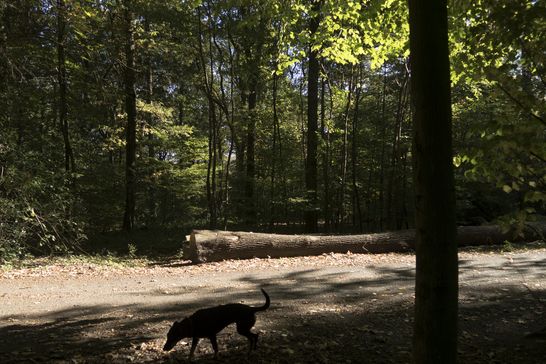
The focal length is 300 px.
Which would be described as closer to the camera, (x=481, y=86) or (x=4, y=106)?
(x=4, y=106)

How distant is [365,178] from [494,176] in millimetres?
14752

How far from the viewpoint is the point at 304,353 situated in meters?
3.31

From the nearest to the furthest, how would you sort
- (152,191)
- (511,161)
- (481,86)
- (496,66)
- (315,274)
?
(511,161) → (496,66) → (315,274) → (481,86) → (152,191)

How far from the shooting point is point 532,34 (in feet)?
9.12

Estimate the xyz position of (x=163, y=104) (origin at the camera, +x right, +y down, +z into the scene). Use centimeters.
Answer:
(-647, -458, 1755)

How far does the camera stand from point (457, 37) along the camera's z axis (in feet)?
15.7

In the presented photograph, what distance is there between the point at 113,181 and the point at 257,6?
557 inches

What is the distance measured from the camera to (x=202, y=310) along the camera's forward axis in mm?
2898

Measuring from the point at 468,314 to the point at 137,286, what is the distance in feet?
21.3

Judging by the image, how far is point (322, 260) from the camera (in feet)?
29.7

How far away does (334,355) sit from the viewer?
10.7 ft

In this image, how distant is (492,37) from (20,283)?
965 cm

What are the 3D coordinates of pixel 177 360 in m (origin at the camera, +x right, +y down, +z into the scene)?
(-0.99, 1.85, 3.07)

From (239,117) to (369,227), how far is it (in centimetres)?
1143

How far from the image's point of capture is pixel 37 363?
2893mm

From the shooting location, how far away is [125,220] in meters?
15.0

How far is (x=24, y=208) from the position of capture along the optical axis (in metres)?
8.24

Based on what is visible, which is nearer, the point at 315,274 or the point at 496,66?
the point at 496,66

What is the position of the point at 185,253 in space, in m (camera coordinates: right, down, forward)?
(-2.70, 2.22, 9.16)

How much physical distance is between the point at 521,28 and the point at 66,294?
26.4 feet

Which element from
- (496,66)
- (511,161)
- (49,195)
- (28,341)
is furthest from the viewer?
(49,195)

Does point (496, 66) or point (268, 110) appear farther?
point (268, 110)
